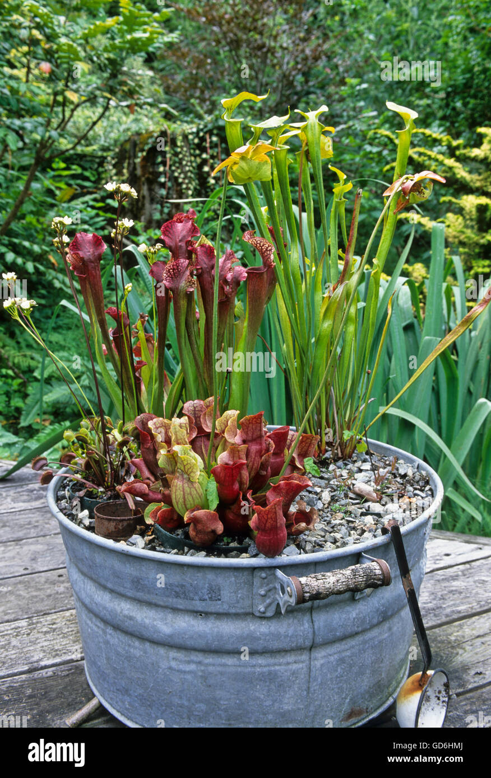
**Question:** In three-dimensional space, how far apart are the black plastic pot at pixel <190, 544> and the ladle handle at pixel <410, 590>?
**Answer:** Around 0.298 metres, point to point.

**Question:** So how far away from us is the ladle handle at pixel <410, 590> in this picture?
**Answer:** The ladle handle at pixel <410, 590> sits about 0.949 metres away.

**Question:** What depth would a depth sensor at the camera report for the galvanized metal tub?
**Answer:** It's 0.911 metres away.

**Question:** how far away is the rusty metal ladle at pixel <427, 682> from the point at <444, 632>
**Answer:** Just about 0.348 metres.

**Question:** Relative to the camera, is the flower stem at pixel <216, 323> farther off than the point at <448, 656>? True or false?
**Answer:** False.

**Question:** What is the distance between the camera and the point at <175, 234>?
**Answer:** About 1.062 metres.

**Question:** How far back from the lens is the rusty metal ladle?
**Answer:** Somewhere near 0.962 metres.

